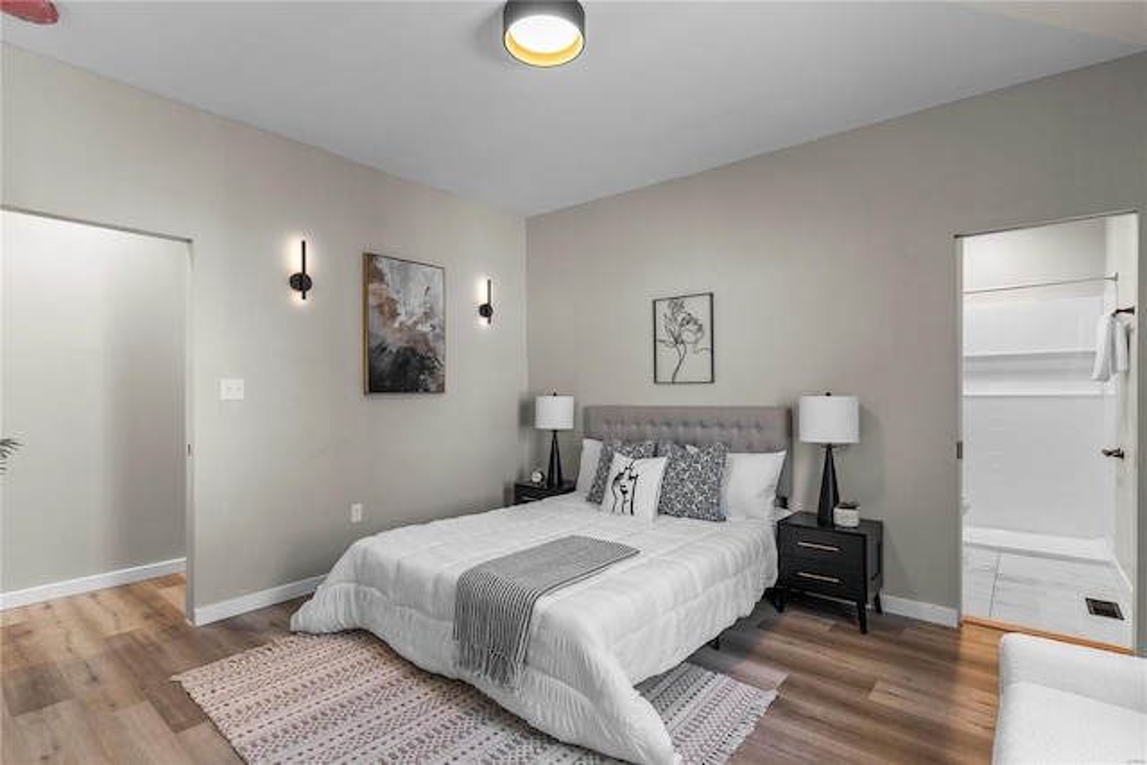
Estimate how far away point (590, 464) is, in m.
4.258
